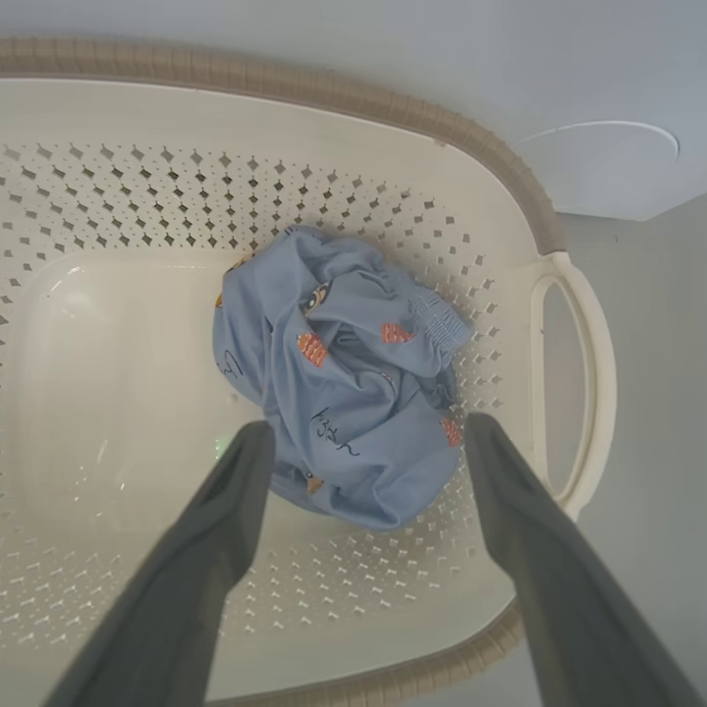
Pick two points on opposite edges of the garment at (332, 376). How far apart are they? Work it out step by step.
Real size ≈ 14.1 cm
Edges: (214, 347), (450, 406)
Apparent size = sqrt((450 - 214)^2 + (406 - 347)^2) = 243 px
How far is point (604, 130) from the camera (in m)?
0.244
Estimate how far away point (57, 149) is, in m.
0.192
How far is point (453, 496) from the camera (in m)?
0.261
